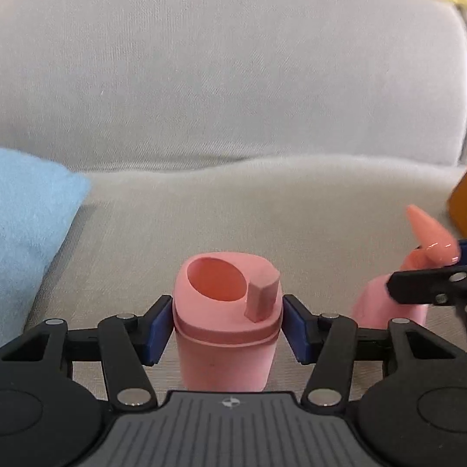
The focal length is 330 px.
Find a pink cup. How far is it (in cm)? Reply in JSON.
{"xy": [237, 316], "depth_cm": 12.0}
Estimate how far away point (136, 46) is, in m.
0.380
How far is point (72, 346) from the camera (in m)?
0.085
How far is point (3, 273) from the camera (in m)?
0.204
